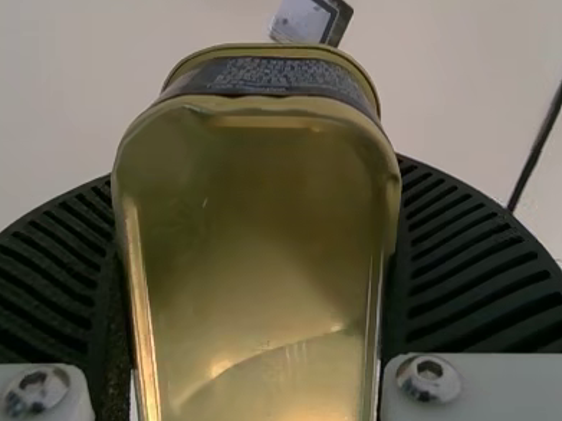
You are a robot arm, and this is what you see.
[request] nearer the camera? the point at (x=229, y=15) or the point at (x=10, y=267)
A: the point at (x=229, y=15)
B: the point at (x=10, y=267)
[reply] B
[request] Which has the larger depth value, the point at (x=131, y=88) or the point at (x=235, y=204)?
A: the point at (x=235, y=204)
B: the point at (x=131, y=88)
[reply] B
[request] closer one? the point at (x=154, y=243) / the point at (x=36, y=125)
A: the point at (x=36, y=125)
B: the point at (x=154, y=243)
[reply] B
